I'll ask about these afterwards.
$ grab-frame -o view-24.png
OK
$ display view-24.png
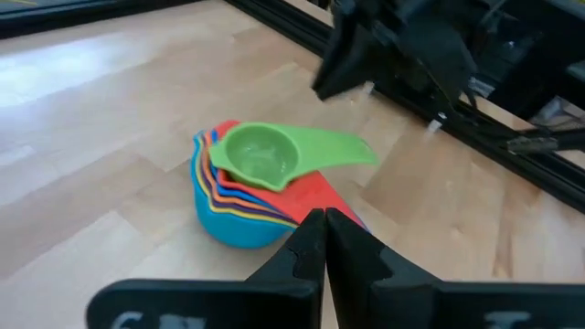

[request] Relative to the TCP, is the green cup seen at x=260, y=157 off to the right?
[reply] no
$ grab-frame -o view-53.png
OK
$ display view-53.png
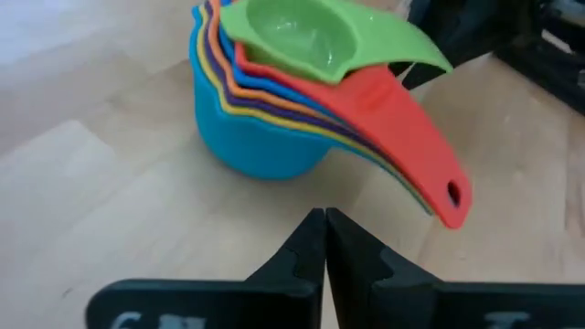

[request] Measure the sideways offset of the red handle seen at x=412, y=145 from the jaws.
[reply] 3.7 cm to the right
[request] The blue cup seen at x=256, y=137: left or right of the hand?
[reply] left
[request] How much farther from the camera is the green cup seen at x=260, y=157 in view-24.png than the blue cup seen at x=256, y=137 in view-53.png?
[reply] 7.9 cm
